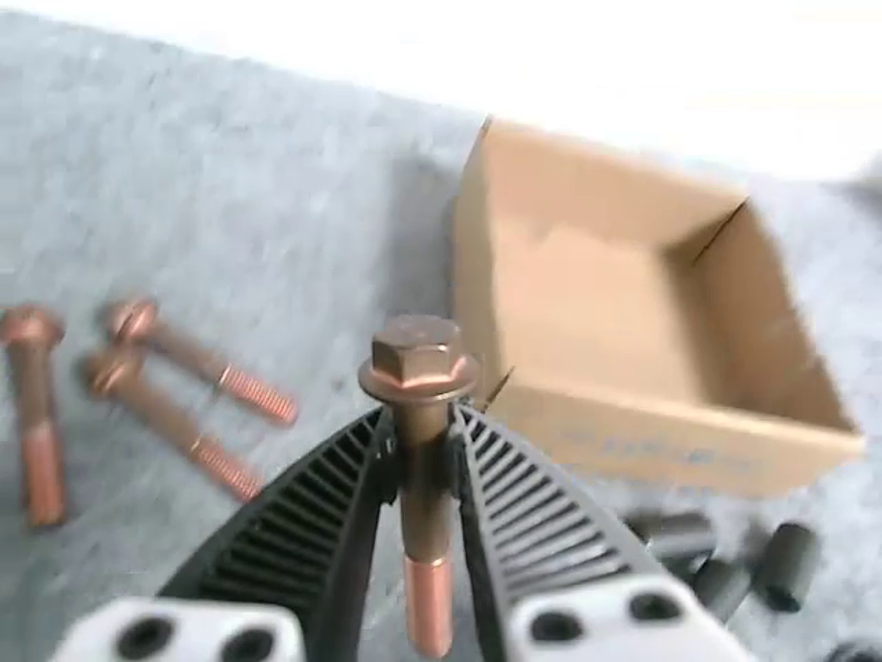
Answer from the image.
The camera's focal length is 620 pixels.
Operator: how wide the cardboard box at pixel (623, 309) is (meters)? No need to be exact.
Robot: Just about 0.17 m.
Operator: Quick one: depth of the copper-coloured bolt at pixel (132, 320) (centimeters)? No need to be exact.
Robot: Close to 22 cm.
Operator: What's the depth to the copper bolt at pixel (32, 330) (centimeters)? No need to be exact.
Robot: The depth is 21 cm.
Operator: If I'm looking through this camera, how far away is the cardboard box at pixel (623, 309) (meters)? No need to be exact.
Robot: Depth: 0.33 m.
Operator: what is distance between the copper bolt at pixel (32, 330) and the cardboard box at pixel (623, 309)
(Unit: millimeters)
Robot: It's about 267 mm.
